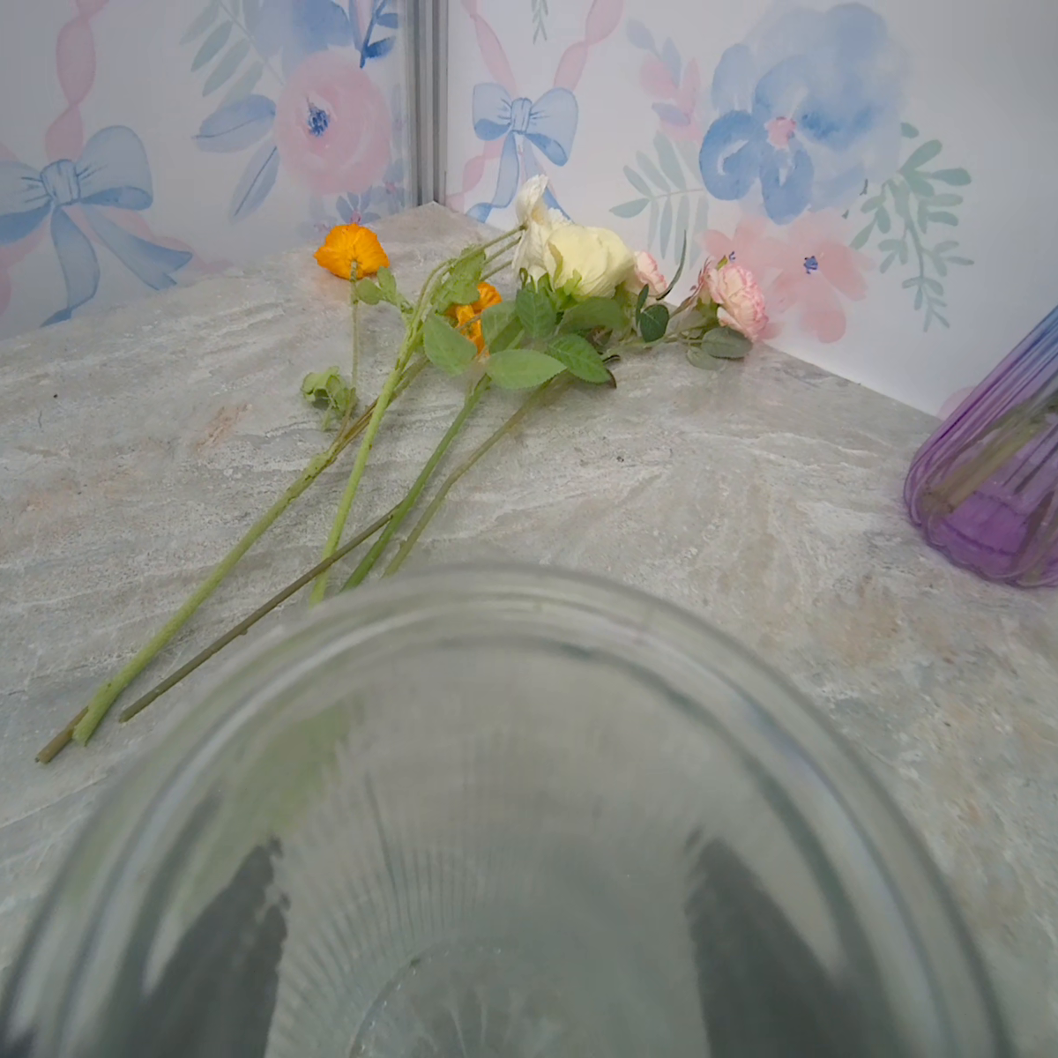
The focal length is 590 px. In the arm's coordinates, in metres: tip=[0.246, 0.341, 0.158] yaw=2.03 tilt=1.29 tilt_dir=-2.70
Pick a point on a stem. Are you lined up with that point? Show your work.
Stem: at (412, 497)
Going straight down, the gripper lands at: (454, 1041)
Offset right in the picture ≈ -0.033 m
Offset up in the picture ≈ 0.233 m
Picture right, in the arm's axes = (cos(yaw), sin(yaw)) = (cos(2.03), sin(2.03)) = (-0.443, 0.896)
Picture up, in the arm's axes = (-sin(yaw), cos(yaw)) = (-0.896, -0.443)
Move = offset right * picture right + offset up * picture up = -0.033 * (-0.443, 0.896) + 0.233 * (-0.896, -0.443) = (-0.194, -0.133) m
Target = tip + move = (0.246, 0.341) + (-0.194, -0.133) = (0.052, 0.208) m
Length of the move = sqrt((-0.194)^2 + (-0.133)^2) = 0.235 m
Lined up (within 0.02 m)? 0.235 >= 0.02, so no
